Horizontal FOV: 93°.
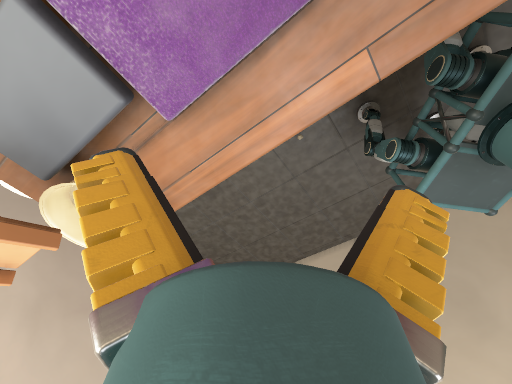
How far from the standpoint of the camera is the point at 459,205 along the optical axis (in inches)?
29.85

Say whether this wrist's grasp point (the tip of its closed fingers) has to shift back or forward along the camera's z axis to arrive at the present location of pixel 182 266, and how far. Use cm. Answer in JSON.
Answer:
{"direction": "back", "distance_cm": 5.6}

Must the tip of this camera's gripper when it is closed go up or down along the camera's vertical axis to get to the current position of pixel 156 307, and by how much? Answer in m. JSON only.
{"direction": "down", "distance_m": 0.022}

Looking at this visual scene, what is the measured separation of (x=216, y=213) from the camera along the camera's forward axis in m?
1.488

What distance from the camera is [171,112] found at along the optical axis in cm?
32.4

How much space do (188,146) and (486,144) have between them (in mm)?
730

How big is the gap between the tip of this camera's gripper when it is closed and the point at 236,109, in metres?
0.251

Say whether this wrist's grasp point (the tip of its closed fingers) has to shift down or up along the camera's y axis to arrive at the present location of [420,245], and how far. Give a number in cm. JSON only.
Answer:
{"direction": "down", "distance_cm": 1.7}

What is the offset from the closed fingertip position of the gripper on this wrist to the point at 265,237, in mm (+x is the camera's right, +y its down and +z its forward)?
(60, 304, 1495)

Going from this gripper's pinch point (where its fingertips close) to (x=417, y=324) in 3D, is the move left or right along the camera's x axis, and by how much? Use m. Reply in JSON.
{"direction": "right", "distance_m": 0.035}

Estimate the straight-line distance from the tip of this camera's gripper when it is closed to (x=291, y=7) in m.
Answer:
0.236

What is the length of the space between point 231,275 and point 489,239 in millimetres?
1574

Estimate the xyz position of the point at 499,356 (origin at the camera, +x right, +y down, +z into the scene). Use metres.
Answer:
(0.900, 0.608, 0.891)

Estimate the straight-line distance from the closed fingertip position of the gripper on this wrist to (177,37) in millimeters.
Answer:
248

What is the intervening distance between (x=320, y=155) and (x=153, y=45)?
1.041m

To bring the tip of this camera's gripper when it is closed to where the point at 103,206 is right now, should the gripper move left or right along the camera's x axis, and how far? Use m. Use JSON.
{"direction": "left", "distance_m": 0.052}

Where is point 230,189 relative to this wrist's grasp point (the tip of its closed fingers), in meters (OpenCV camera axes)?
(-0.148, -0.015, 1.250)

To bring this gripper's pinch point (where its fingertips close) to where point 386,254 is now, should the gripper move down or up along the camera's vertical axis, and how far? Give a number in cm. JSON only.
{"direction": "down", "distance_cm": 1.9}

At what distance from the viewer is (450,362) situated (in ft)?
3.142

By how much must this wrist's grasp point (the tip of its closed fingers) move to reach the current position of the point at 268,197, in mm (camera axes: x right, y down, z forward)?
(69, 31, 1279)
